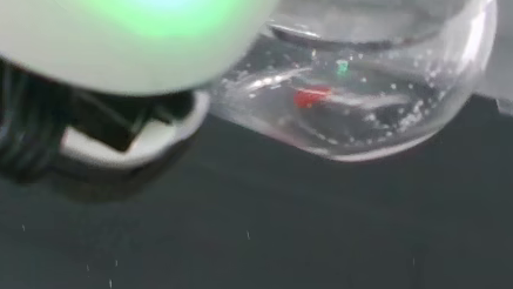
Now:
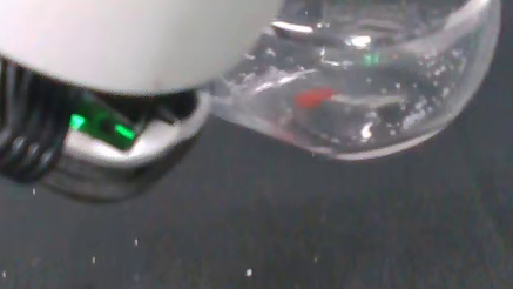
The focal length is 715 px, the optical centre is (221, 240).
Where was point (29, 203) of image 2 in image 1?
out of view
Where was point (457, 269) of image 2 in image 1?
out of view
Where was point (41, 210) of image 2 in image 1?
out of view
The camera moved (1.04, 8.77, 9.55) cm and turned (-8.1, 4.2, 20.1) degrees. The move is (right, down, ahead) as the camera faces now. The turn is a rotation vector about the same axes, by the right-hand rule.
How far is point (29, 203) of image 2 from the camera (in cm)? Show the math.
In image 1: out of view, so can't triangulate
Estimated depth ~ 20.4 cm
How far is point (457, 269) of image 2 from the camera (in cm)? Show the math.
In image 1: out of view, so can't triangulate
Estimated depth ~ 17.2 cm
